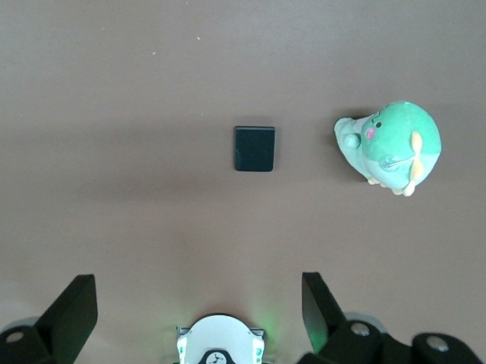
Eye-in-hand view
What is the Euclidean distance from the gripper fingertips to the toy at (393, 146), in mm? Answer in JSON.
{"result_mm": 398}
